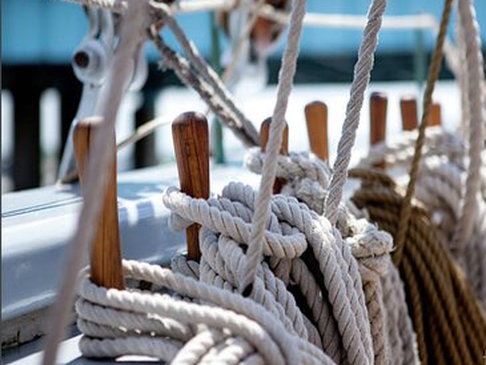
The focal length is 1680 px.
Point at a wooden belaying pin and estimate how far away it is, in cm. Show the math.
Pixel: (107, 213)
Edge pixels: (88, 117), (112, 287)
Span in pixels = sqrt((112 - 88)^2 + (287 - 117)^2) = 172 px
True span ≈ 20.9 cm
Depth = focal length * true span / span in pixels = 1680 * 20.9 / 172 = 204.1 cm
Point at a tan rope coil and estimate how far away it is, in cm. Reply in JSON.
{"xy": [438, 311], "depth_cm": 272.2}
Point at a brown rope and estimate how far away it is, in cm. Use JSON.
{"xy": [428, 107], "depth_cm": 275.4}
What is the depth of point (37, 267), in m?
2.26
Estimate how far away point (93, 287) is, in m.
2.05
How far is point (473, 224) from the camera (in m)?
3.00
